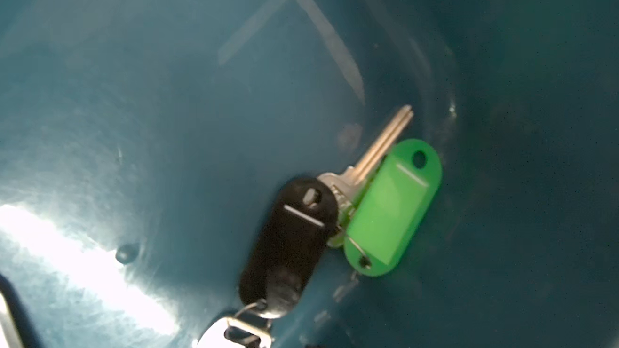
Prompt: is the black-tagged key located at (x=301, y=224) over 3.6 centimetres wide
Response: nope

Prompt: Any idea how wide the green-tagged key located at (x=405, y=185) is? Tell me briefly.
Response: Roughly 2.2 centimetres.

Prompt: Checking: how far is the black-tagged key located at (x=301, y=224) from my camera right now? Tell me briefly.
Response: Its depth is about 10.4 centimetres.

